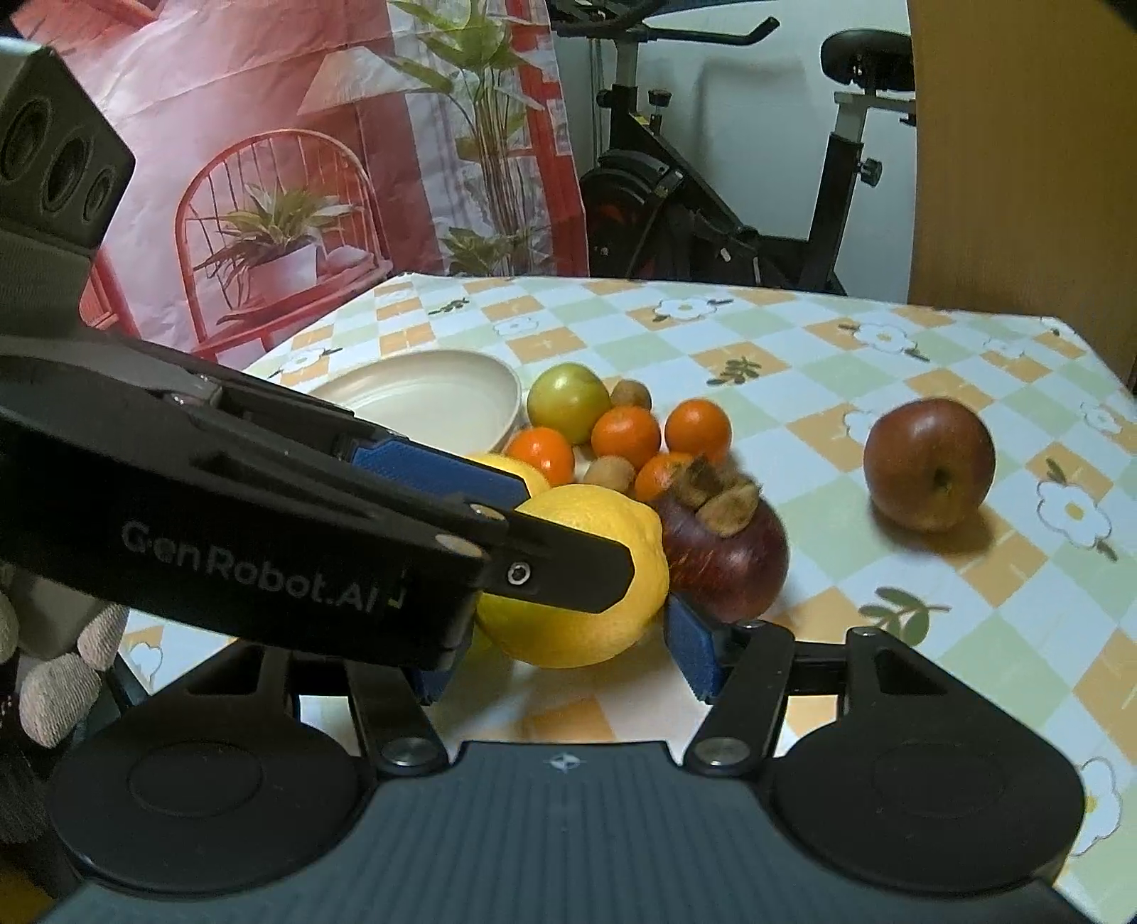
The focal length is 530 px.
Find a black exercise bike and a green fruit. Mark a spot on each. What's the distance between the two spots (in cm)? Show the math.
Black exercise bike: at (657, 219), depth ≈ 115.0 cm
Green fruit: at (570, 399), depth ≈ 29.0 cm
Difference in the image plane ≈ 60.2 cm
Depth difference = 115.0 - 29.0 = 86.0 cm
Total distance = √(difference in the image plane² + depth difference²) = √(60.2² + 86.0²) = 105.0 cm
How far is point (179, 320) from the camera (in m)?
0.780
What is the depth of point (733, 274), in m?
1.071
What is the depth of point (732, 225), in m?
1.007
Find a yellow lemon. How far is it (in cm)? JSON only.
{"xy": [546, 637], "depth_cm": 13.1}
